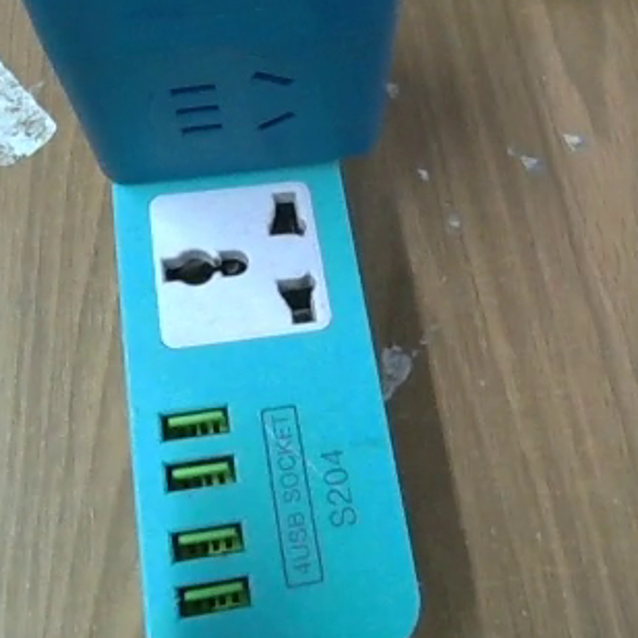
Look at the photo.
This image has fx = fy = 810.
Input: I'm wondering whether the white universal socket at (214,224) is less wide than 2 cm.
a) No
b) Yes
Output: a
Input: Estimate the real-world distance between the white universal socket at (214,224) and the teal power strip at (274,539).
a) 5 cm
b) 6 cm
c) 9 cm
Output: b
